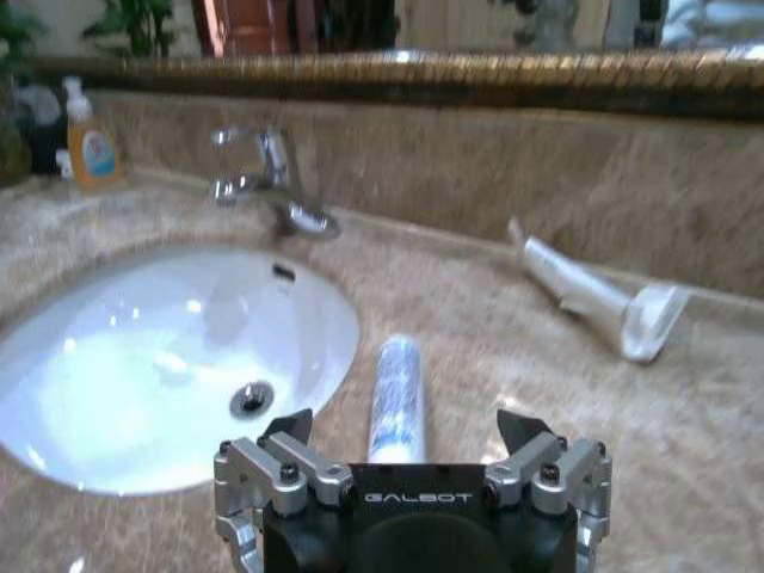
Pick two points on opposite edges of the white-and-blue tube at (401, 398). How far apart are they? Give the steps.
Physical span: about 3.8 cm
Edges: (373, 398), (425, 398)
Span in pixels = 425 - 373 = 52 px
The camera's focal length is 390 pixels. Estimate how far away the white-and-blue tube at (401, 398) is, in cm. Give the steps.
Depth = focal length * physical span / span in pixels = 390 * 3.8 / 52 = 28.5 cm
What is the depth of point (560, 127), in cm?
43.3
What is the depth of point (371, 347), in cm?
37.9
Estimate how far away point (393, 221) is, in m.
0.58
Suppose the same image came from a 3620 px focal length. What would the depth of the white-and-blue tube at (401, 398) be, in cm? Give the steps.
Depth = focal length * physical span / span in pixels = 3620 * 3.8 / 52 = 264.5 cm
